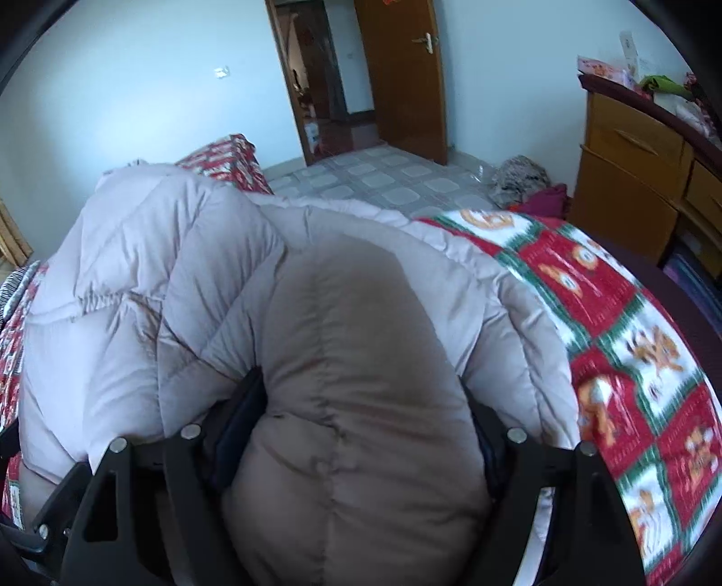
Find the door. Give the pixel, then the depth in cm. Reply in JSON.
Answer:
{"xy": [402, 77], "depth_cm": 151.8}

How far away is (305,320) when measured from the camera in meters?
0.08

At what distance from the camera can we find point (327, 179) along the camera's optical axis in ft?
5.92

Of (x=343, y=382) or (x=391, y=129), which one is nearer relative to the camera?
(x=343, y=382)

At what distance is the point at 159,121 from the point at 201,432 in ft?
7.62

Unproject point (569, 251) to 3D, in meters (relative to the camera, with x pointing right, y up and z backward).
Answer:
(0.172, 0.043, -0.167)

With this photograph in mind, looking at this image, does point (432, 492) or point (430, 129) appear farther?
point (430, 129)

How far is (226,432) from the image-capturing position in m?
0.06

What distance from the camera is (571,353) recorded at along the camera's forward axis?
0.13m

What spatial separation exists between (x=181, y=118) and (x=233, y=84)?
0.45 m

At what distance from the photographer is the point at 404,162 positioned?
72.52 inches

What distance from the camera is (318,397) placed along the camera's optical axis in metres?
0.07

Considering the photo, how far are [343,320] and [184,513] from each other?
0.07 m

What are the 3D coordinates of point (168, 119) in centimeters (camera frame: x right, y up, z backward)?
(-136.1, 137.2, -132.4)

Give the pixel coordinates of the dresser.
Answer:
(632,180)

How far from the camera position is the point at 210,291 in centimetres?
9.4

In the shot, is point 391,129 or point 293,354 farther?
point 391,129

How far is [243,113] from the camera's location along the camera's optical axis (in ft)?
5.16

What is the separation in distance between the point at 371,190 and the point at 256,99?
3.883ft
